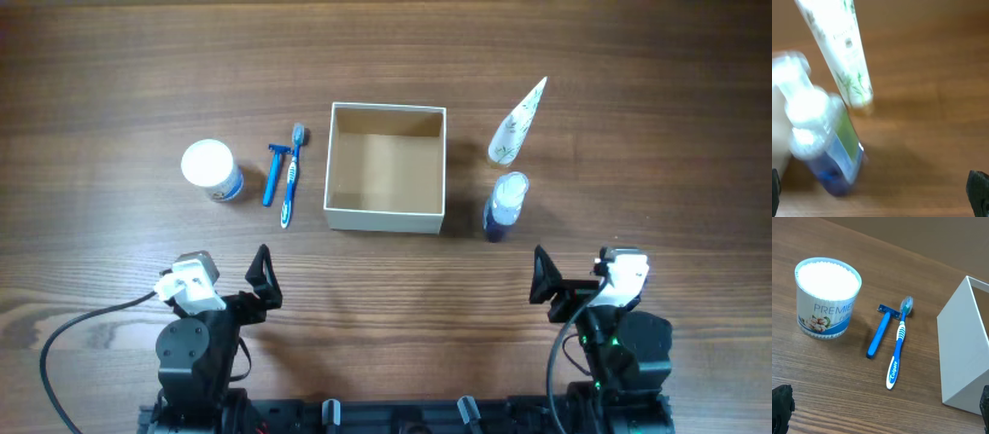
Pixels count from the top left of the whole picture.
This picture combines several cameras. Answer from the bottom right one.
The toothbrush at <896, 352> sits 19.3 cm from the gripper's fingertips.
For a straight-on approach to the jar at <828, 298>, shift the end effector 6.8 cm left and 0.2 cm up.
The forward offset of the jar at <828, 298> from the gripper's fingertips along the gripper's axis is 14.2 cm.
